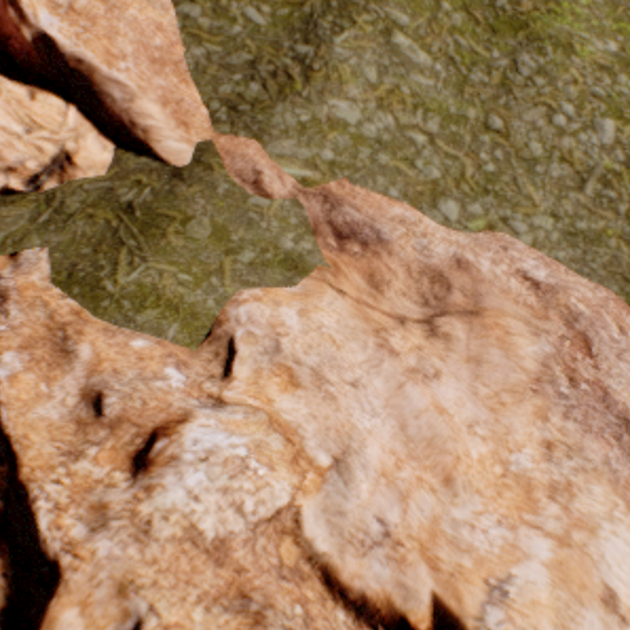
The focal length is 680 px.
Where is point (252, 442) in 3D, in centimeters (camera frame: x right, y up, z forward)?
(-151, -326, 1784)

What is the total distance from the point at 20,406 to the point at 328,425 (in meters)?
7.89

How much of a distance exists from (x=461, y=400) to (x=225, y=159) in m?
12.0

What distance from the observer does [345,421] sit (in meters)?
19.3

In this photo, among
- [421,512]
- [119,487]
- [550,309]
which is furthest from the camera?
[550,309]

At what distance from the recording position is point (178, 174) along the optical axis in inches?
951

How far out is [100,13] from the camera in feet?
86.8

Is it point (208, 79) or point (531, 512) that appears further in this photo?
point (208, 79)

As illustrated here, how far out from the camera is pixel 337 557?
55.5 feet

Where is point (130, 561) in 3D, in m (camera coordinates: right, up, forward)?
(-3.84, -5.21, 15.17)

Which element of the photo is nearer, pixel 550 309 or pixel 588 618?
pixel 588 618

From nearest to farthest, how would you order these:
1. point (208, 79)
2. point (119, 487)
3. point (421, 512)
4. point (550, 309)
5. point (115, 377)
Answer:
1. point (119, 487)
2. point (421, 512)
3. point (115, 377)
4. point (550, 309)
5. point (208, 79)

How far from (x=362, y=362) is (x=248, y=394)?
12.0ft

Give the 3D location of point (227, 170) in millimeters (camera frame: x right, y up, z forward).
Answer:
(-3013, 5201, 24396)

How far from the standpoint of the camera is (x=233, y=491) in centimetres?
1665

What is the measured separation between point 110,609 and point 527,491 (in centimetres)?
1094

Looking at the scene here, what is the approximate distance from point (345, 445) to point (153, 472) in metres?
5.11

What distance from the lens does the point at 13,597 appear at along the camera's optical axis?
15.6m

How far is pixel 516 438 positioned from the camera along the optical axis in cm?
1976

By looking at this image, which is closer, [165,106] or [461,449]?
[461,449]

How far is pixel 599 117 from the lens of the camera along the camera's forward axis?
1116 inches

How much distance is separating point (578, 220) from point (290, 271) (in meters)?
12.0

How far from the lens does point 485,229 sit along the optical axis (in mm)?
25273
